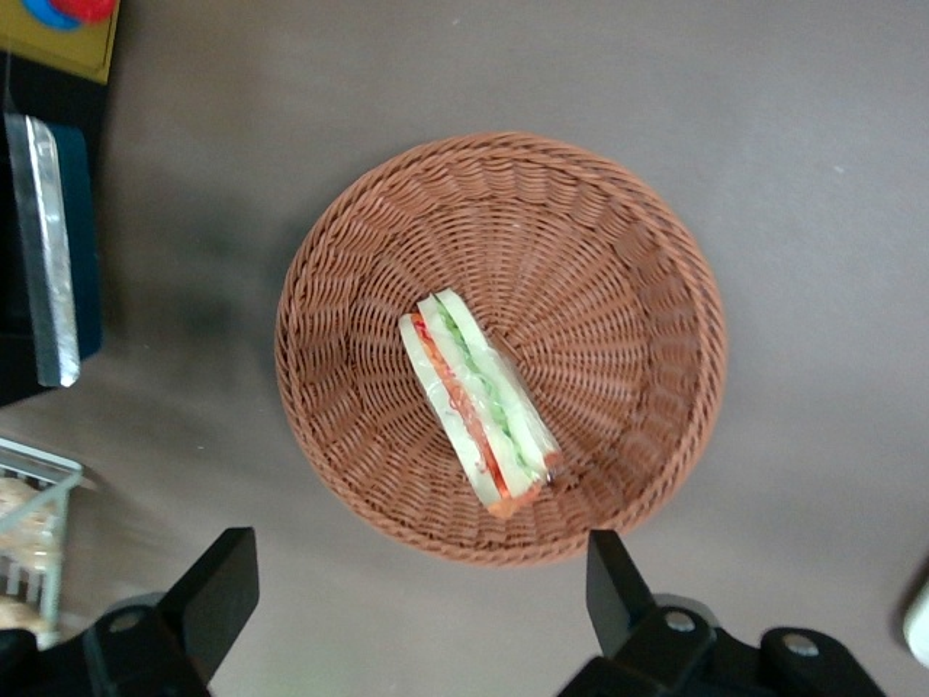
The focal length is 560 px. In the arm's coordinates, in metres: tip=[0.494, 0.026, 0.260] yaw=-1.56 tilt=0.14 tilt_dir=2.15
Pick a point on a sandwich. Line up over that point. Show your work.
Sandwich: pixel (479, 405)
Where the gripper would land: (482, 367)
Error right in the picture ≈ 0.000 m
Error up in the picture ≈ -0.019 m
Picture right, in the arm's axes = (cos(yaw), sin(yaw)) = (cos(-1.56), sin(-1.56)) = (0.011, -1.000)
Picture up, in the arm's axes = (-sin(yaw), cos(yaw)) = (1.000, 0.011)
Move = error right × picture right + error up × picture up = 0.000 × (0.011, -1.000) + (-0.019) × (1.000, 0.011) = (-0.019, 0.000) m
New position = tip + move = (0.494, 0.026) + (-0.019, 0.000) = (0.475, 0.026) m
Distance to move = √((-0.019)² + 0.000²) = 0.019 m
Lined up before moving (within 0.02 m)? 0.019 < 0.02, so yes
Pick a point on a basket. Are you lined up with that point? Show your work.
Basket: pixel (610, 247)
Where the gripper would land: (482, 367)
Error right in the picture ≈ 0.082 m
Error up in the picture ≈ 0.070 m
Picture right, in the arm's axes = (cos(yaw), sin(yaw)) = (cos(-1.56), sin(-1.56)) = (0.011, -1.000)
Picture up, in the arm's axes = (-sin(yaw), cos(yaw)) = (1.000, 0.011)
Move = error right × picture right + error up × picture up = 0.082 × (0.011, -1.000) + 0.070 × (1.000, 0.011) = (0.071, -0.081) m
New position = tip + move = (0.494, 0.026) + (0.071, -0.081) = (0.565, -0.055) m
Distance to move = √(0.071² + (-0.081)²) = 0.108 m
Lined up (within 0.02 m)? 0.108 ≥ 0.02, so no
